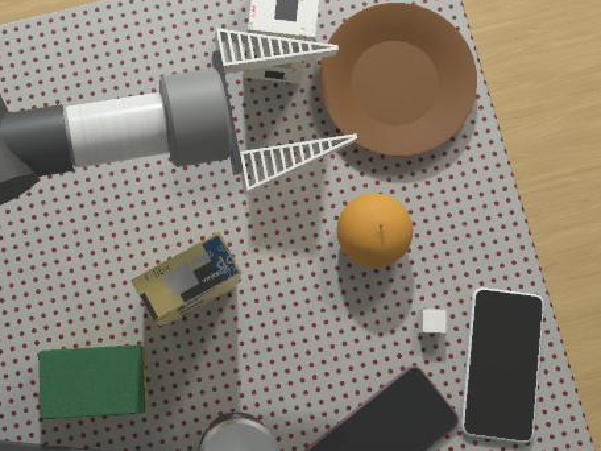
Q1. Of the two, the plate at (398, 79) and the surface at (506, 52), which one is farther back? Return JSON.
A1. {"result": "surface at (506, 52)"}

Q2. Of the two, the surface at (360, 227) and the surface at (19, 128), which one is farther back? Return JSON.
A2. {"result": "surface at (360, 227)"}

Q3. What depth would a depth sensor at the camera report for the sponge at (92, 381), in cm? Return JSON.
A3. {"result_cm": 94.5}

Q4. From this vantage point, how far off is the phone at (378, 439), in cm? Return JSON.
A4. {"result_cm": 98.8}

Q5. Does the surface at (38, 34) lie beyond 60 cm of the camera? Return JSON.
A5. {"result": true}

Q6. Less than 200 cm from the camera: is that where the surface at (124, 293) is? Return JSON.
A6. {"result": true}

Q7. Please report the distance between the lens and the surface at (58, 273). In cm, please. Return JSON.
A7. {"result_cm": 98.8}

Q8. I'd like the distance from the camera to the surface at (454, 65). In cm, please. Return JSON.
A8. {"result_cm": 104.1}

